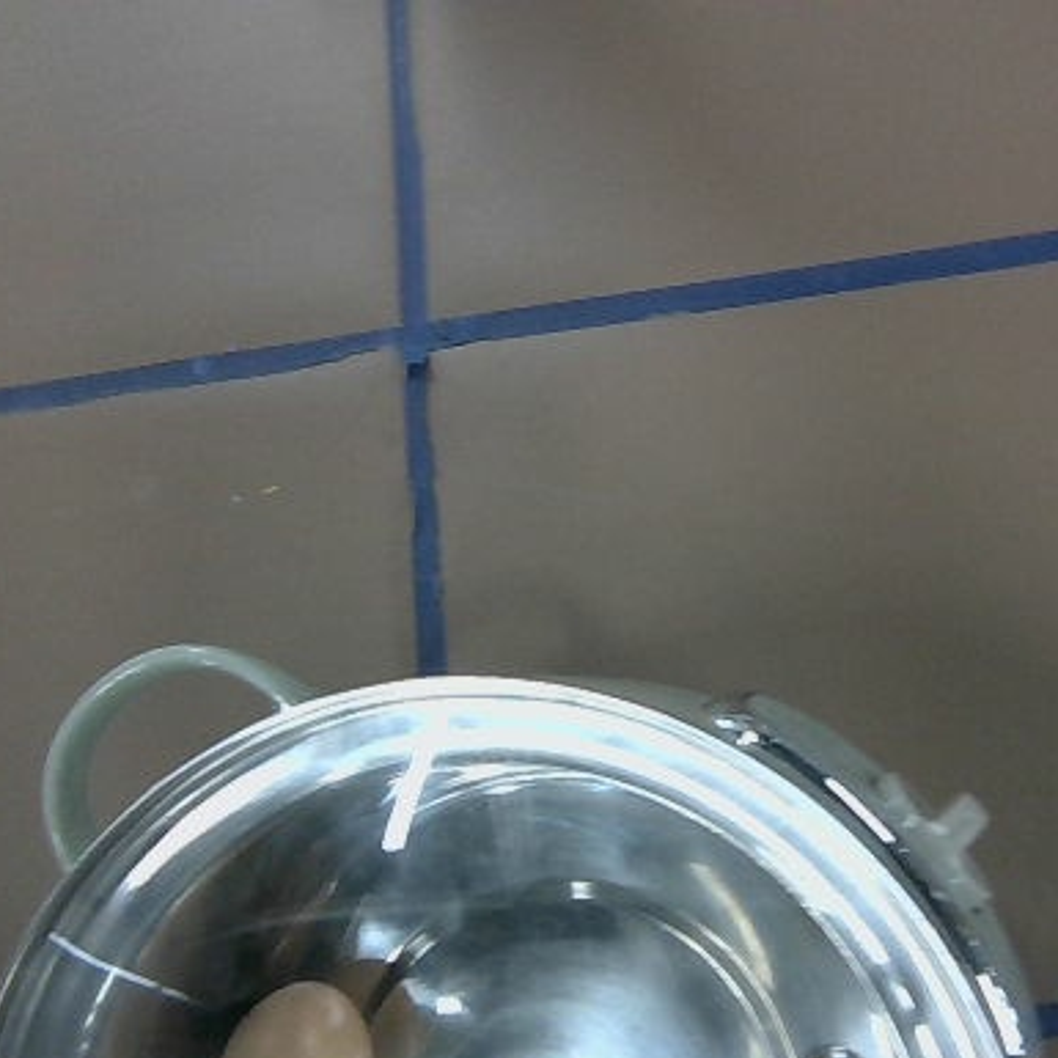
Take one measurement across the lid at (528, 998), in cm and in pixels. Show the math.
Physical size ≈ 22.2 cm
Endpoints: (1, 998), (985, 998)
Apparent size = 985 − 1 = 984 px
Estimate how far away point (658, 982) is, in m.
0.359
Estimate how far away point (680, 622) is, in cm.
41.1
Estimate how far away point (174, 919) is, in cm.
31.1
